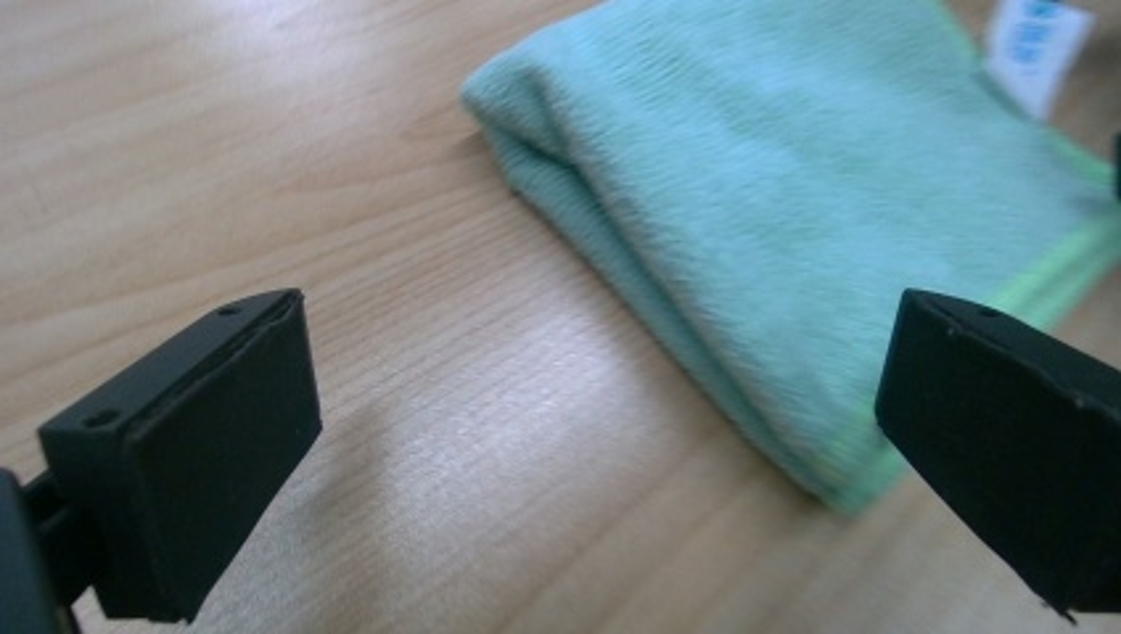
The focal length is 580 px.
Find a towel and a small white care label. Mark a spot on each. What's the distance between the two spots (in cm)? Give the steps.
Towel: at (773, 151), depth ≈ 13.1 cm
Small white care label: at (1032, 38), depth ≈ 14.9 cm
Difference across the image ≈ 8.2 cm
Depth difference = 14.9 - 13.1 = 1.8 cm
Distance = √(difference across the image² + depth difference²) = √(8.2² + 1.8²) = 8.4 cm
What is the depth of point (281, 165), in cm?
14.1
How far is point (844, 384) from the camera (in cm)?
11.1
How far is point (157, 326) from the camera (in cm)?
11.9
